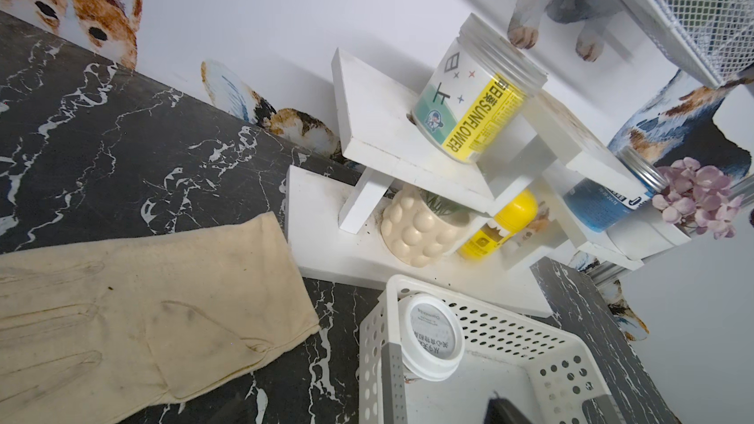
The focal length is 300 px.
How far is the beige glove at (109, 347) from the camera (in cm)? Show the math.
Physical size ≈ 12.4 cm
Opposite edges: (65, 245), (136, 410)
Size in pixels = √((136 - 65)² + (410 - 245)²) = 180 px
Depth = focal length · physical size / size in pixels = 300 · 12.4 / 180 = 20.7 cm
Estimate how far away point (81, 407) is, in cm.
17.2
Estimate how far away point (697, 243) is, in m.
0.653
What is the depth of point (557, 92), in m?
0.449
